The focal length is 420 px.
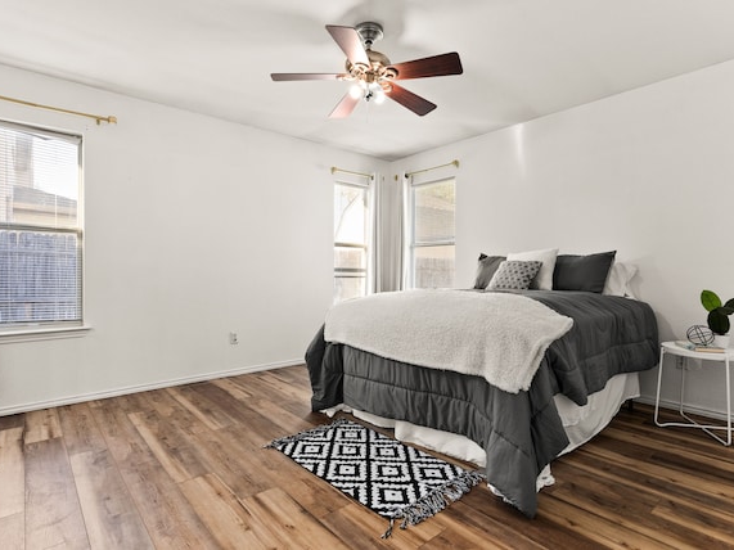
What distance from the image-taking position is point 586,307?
2.49 meters

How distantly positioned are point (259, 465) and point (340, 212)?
3421 millimetres

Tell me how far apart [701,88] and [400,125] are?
2.41m

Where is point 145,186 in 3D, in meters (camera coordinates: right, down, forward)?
(-1.89, -0.75, 3.65)

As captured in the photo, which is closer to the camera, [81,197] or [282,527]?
[282,527]

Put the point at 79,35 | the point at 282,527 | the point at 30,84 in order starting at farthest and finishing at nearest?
the point at 30,84, the point at 79,35, the point at 282,527

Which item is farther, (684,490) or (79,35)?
(79,35)

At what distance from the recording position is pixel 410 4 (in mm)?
2295

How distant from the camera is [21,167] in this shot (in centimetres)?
317

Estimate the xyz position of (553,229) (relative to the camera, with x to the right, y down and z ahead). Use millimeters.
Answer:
(1725, -421, 3877)

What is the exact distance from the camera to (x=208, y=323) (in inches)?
158

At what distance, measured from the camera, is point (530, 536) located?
1.60 metres

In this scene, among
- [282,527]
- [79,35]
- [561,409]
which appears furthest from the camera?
[79,35]

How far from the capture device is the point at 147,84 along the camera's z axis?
334cm

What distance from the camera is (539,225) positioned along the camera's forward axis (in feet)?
13.1

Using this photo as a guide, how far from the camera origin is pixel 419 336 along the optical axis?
7.60 feet

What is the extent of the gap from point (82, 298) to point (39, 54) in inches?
68.9

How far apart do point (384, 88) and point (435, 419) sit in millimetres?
2009

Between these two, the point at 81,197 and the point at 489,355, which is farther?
the point at 81,197

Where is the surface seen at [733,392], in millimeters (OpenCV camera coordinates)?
(2519, 809, 2861)

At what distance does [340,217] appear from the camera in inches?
202

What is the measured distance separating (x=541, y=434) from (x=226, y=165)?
3591 millimetres

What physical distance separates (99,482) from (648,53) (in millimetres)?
4070
